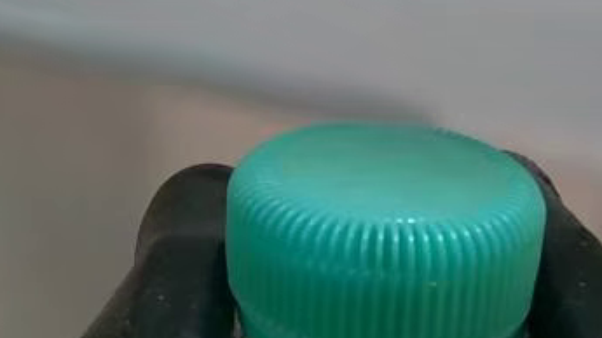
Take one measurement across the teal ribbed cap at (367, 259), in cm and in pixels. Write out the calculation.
Actual span ~ 2.8 cm
Endpoints: (228, 254), (536, 267)
Span in the image = sqrt((536 - 228)**2 + (267 - 254)**2) = 308 px
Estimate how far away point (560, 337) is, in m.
0.062
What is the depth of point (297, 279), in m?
0.061
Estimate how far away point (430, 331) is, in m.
0.060
